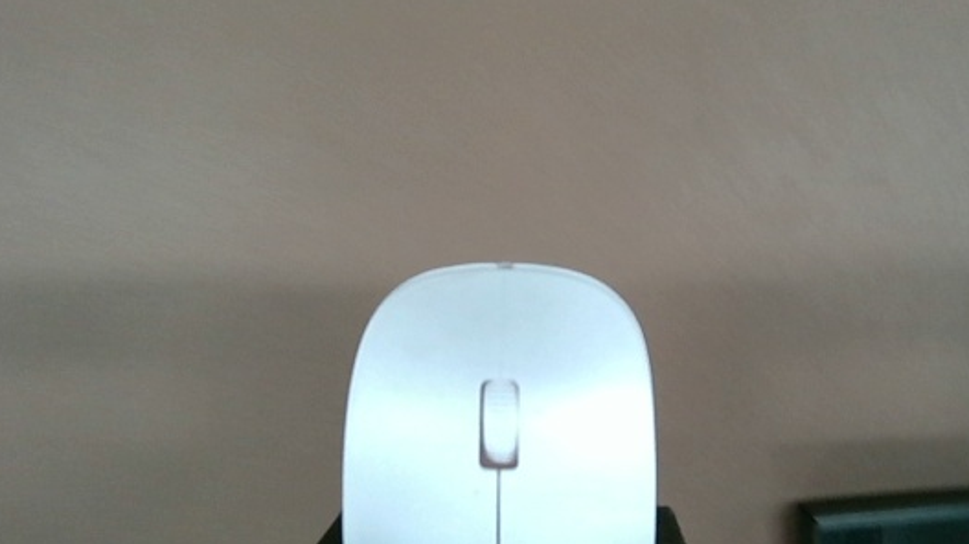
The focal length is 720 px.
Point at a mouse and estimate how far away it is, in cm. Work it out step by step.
Location: (499, 464)
Endpoints: (344, 497), (655, 497)
Size in pixels = 655 − 344 = 311 px
Actual size ≈ 5.5 cm
Distance = focal length × actual size ÷ size in pixels = 720 × 5.5 ÷ 311 = 12.7 cm
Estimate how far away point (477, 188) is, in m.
0.237
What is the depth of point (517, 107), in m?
0.235
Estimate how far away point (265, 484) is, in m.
0.244
